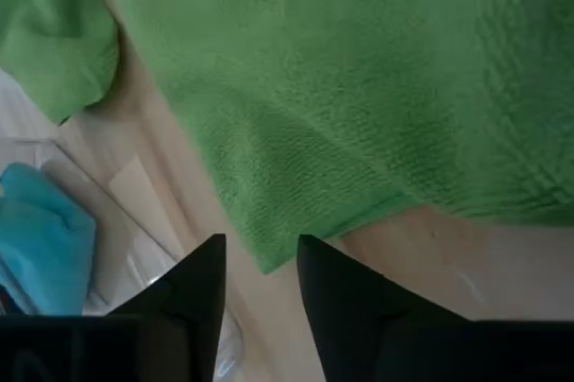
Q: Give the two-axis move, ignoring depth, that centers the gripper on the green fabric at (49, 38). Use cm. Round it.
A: I'd say 12 cm to the left and 7 cm up.
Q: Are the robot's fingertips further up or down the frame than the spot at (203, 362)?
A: In the frame, the robot's fingertips appear further up.
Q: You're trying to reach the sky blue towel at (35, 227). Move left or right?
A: I'd say left.
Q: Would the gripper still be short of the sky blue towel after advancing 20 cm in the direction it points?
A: No
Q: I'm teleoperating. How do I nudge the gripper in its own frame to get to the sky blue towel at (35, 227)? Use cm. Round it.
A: In the end effector's frame, the offset from the fingertips to the sky blue towel at (35, 227) is 15 cm to the left, 4 cm down and 11 cm forward.
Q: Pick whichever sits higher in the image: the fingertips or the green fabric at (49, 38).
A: In the image, the green fabric at (49, 38) appears higher than the fingertips.
